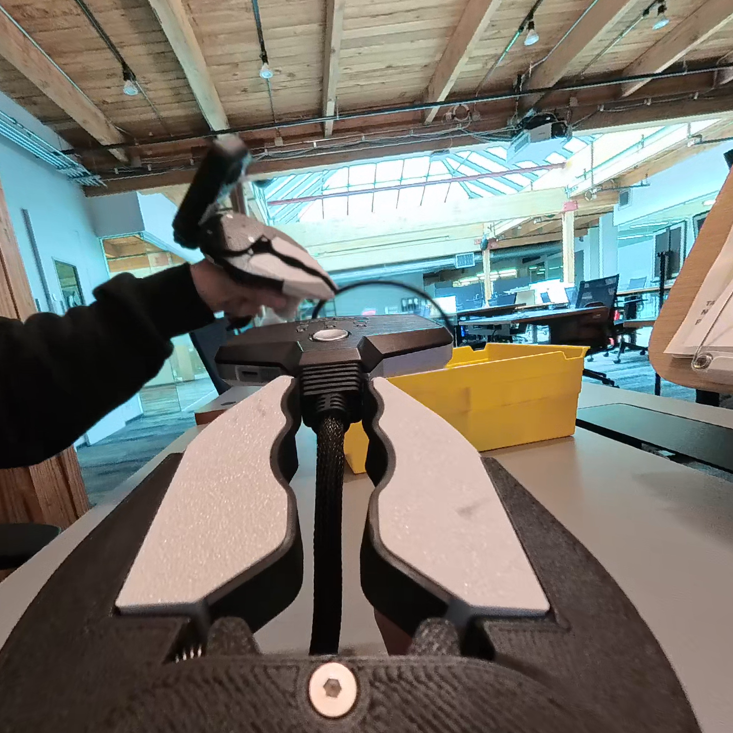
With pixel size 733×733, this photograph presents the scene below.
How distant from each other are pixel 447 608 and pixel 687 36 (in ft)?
21.689

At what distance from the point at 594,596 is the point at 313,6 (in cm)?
464.4

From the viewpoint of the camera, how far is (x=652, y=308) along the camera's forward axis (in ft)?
17.245

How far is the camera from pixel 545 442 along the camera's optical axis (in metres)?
0.473

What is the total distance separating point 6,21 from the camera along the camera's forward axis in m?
3.059

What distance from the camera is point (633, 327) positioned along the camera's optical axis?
492.9cm

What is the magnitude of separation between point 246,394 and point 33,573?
760 mm

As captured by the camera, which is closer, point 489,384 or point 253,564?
point 253,564

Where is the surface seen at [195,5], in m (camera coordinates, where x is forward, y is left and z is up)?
(3.370, 1.356, 2.759)

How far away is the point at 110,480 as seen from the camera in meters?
2.726

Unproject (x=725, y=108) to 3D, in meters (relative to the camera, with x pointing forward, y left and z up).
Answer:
(5.608, -4.245, 2.997)

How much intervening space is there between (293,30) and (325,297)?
4465 mm

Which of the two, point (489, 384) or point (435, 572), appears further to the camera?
point (489, 384)

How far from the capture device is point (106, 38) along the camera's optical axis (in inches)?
134.85

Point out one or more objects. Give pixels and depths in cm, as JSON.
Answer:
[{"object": "dark mat", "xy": [684, 441], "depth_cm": 43.5}, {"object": "black switch", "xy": [333, 345], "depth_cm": 15.5}, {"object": "bin", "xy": [523, 396], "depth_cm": 45.8}]

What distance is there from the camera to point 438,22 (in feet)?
13.521

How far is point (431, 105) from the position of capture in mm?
4805
